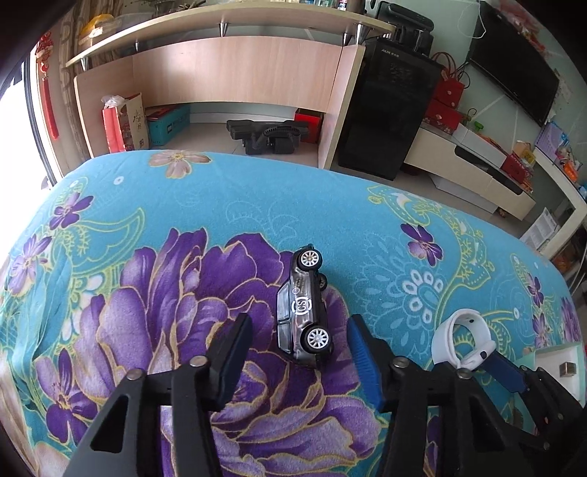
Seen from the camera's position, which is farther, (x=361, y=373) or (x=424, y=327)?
(x=424, y=327)

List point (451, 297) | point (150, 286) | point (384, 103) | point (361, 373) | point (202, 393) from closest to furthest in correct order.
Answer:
point (202, 393), point (361, 373), point (150, 286), point (451, 297), point (384, 103)

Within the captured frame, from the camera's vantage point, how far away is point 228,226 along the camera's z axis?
166 millimetres

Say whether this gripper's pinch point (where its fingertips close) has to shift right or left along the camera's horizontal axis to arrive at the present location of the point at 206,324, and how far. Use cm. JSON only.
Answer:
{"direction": "left", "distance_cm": 5.4}

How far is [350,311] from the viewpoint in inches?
5.62

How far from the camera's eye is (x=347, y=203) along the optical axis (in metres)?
0.199

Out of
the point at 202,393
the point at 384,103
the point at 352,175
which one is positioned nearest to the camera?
the point at 202,393

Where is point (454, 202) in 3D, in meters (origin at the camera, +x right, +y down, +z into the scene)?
(1.006, -0.362, 1.161)

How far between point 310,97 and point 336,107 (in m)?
0.382

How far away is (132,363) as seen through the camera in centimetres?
9.5

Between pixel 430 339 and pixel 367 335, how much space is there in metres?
0.077

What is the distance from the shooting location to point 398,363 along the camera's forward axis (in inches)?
2.94

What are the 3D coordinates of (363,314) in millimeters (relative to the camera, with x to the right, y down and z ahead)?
(44, 37, 142)

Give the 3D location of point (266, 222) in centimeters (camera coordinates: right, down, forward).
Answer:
(-2.4, -2.8, 17.3)

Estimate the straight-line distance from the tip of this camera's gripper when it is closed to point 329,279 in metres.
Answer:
0.038

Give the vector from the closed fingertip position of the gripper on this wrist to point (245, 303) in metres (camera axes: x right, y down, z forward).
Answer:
(-0.032, -0.007, 0.004)

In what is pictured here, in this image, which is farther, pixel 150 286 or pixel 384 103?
pixel 384 103

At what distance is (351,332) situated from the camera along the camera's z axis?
113mm

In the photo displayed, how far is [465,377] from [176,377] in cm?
10.8

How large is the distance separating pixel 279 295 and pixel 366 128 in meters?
1.060

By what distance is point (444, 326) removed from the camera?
131 millimetres

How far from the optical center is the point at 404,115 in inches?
31.78

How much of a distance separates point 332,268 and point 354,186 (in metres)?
0.107

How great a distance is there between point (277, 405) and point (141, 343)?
0.286 ft

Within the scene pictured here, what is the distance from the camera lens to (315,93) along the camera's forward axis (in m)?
0.922

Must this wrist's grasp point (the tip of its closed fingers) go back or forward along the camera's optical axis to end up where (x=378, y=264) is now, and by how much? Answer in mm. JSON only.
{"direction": "forward", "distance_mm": 34}

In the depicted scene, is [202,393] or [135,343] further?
[135,343]
